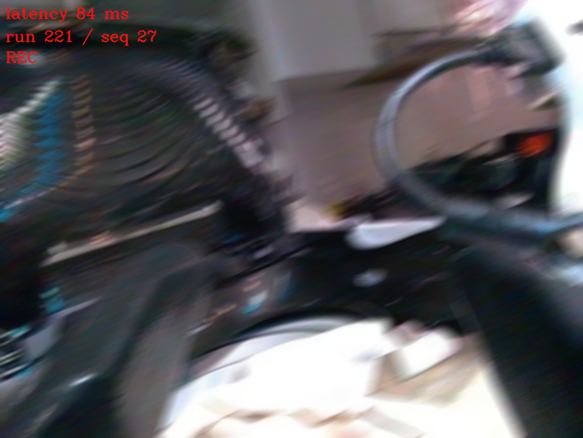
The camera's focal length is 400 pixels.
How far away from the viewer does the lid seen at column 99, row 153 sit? roughly 479 millimeters
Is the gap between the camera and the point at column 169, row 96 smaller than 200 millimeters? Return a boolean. false
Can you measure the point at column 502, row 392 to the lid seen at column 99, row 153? roughly 493 millimeters
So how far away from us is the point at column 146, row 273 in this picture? roughly 77 millimeters
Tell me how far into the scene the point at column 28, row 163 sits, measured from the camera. roughly 442 millimeters
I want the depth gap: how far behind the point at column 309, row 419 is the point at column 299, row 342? roughly 73 millimeters
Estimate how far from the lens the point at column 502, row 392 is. roughly 83 millimeters
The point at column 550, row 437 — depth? roughly 68 millimeters
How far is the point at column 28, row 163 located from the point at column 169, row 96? roughly 190 millimeters
